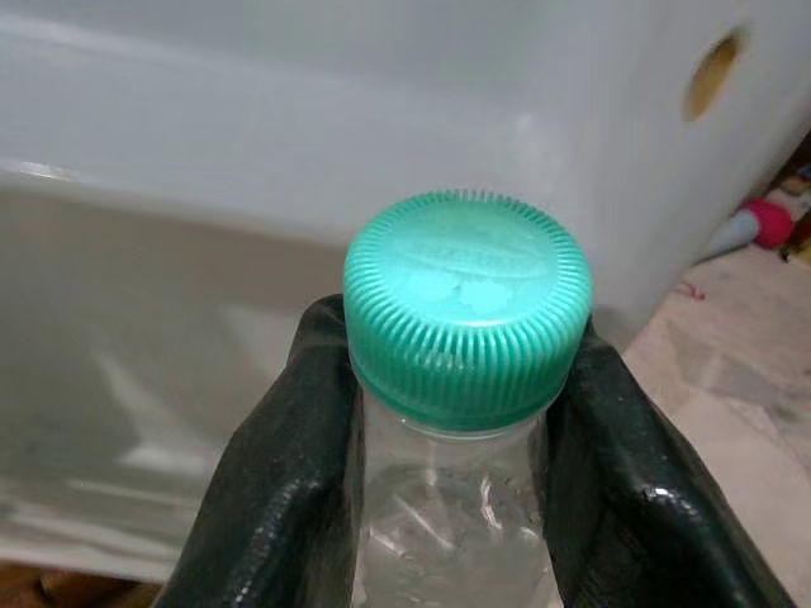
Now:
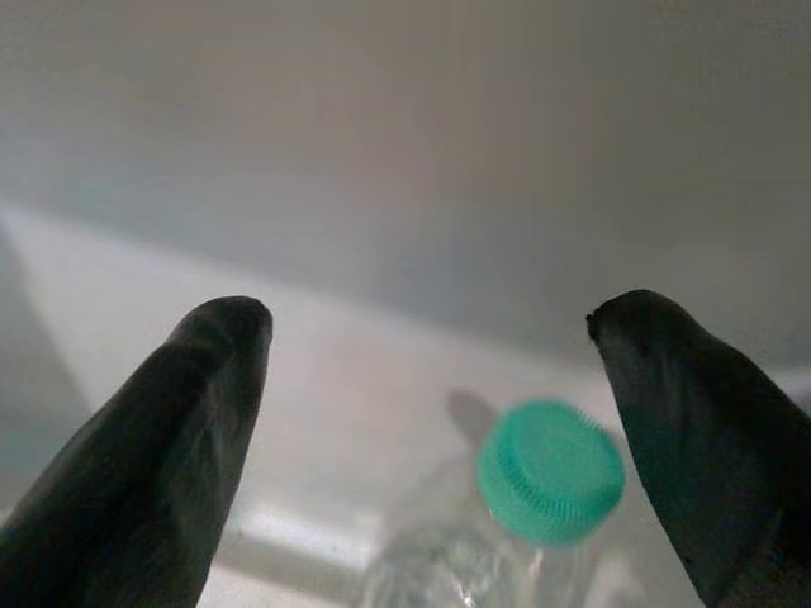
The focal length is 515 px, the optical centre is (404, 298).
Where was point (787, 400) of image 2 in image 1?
on the gripper
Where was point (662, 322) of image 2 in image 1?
on the gripper
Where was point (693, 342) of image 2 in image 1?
on the gripper
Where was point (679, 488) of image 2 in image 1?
on the gripper
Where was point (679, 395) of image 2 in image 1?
on the gripper
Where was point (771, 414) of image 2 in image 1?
on the gripper
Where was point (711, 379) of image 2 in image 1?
on the gripper
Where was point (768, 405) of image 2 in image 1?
on the gripper
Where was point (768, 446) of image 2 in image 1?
on the gripper
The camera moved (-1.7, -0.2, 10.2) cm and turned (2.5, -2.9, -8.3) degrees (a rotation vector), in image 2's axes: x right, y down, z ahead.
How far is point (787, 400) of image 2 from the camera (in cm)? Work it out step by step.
Match in image 1: it moves with the camera, so can't triangulate
Depth by eye ≈ 6.5 cm
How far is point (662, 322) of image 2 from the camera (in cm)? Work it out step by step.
Match in image 1: it moves with the camera, so can't triangulate
Depth by eye ≈ 8.2 cm
